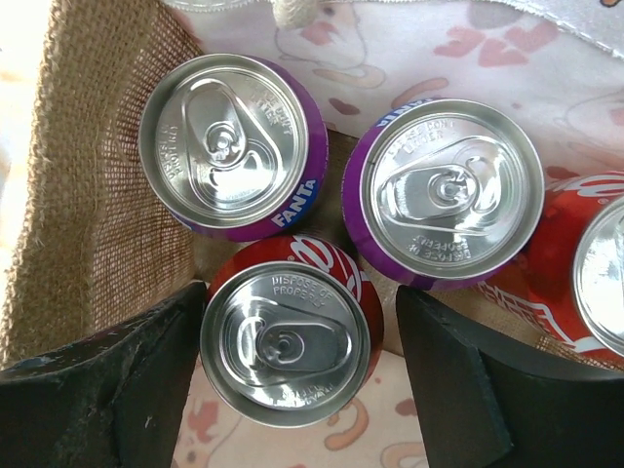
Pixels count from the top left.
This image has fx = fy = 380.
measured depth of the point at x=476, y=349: 3.3 inches
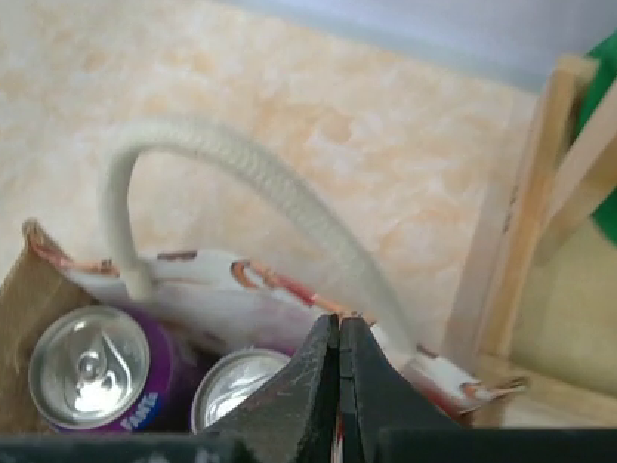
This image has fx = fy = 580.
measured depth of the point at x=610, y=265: 14.8 inches
